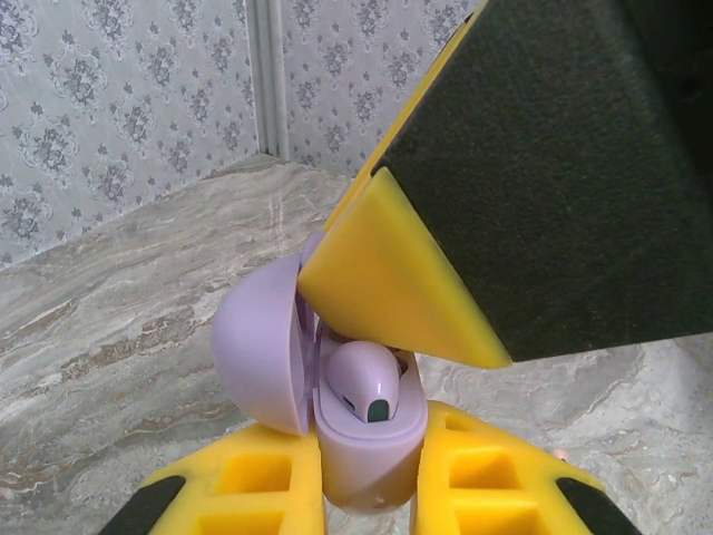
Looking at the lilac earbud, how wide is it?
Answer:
1.2 centimetres
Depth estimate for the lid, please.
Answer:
6.4 centimetres
